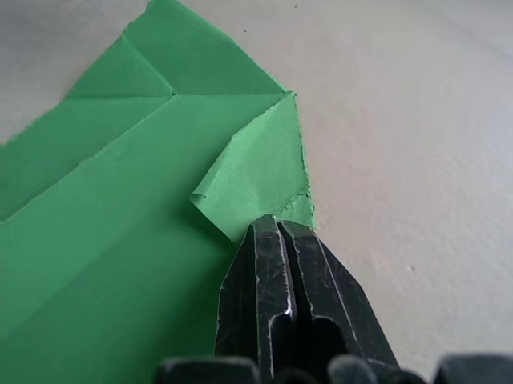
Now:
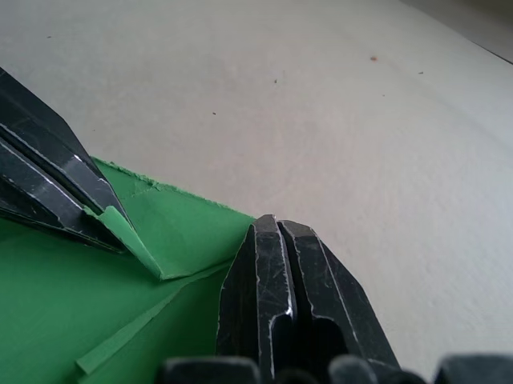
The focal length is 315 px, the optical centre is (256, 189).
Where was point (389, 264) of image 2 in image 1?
[383, 139]
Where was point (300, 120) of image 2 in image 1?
[316, 41]
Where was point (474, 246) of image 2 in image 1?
[456, 128]
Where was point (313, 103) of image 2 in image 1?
[326, 29]
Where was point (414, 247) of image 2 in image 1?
[405, 128]
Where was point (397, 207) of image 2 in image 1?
[393, 101]
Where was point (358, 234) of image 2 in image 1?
[360, 119]
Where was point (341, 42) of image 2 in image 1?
out of view
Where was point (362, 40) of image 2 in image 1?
out of view
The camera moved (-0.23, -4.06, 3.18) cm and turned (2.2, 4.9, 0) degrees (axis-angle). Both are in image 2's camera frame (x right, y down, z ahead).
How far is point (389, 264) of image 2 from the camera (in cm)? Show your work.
Match in image 1: (383, 139)
Lens distortion: small
With the camera's turn undone = (383, 139) rotated by (-2.2, -4.9, 0) degrees = (352, 153)
Shift in y = 153 - 264 = -111 px
Pixels from centre = 153 - 189 = -36 px
Depth = (focal length * move down - pixels from centre * move ahead) / shift = (315 * (-4.06) - (-36) * 3.18) / (-111) = (-1278.9 - (-114.48)) / (-111) = -1164.42 / (-111) = 10.5 cm
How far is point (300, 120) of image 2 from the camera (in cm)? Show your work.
Match in image 1: (316, 41)
Lens distortion: small
With the camera's turn undone = (316, 41) rotated by (-2.2, -4.9, 0) degrees = (288, 57)
Shift in y = 57 - 120 = -63 px
Pixels from centre = 57 - 189 = -132 px
Depth = (focal length * move down - pixels from centre * move ahead) / shift = (315 * (-4.06) - (-132) * 3.18) / (-63) = (-1278.9 - (-419.76)) / (-63) = -859.14 / (-63) = 13.6 cm
